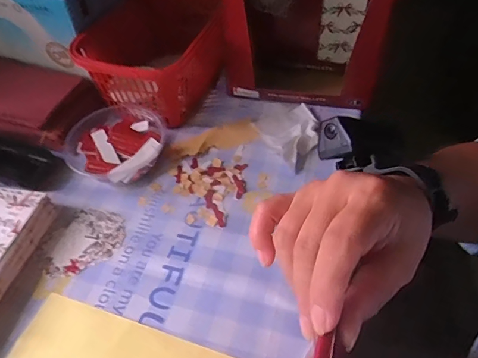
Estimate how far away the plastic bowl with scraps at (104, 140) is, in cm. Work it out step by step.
Opposite edges: (62, 145), (165, 145)
Actual size ≈ 12.6 cm
Size in the image = 165 − 62 = 103 px
Focal length ≈ 400 px
Distance from the camera = focal length × actual size / size in the image = 400 × 12.6 / 103 = 48.9 cm
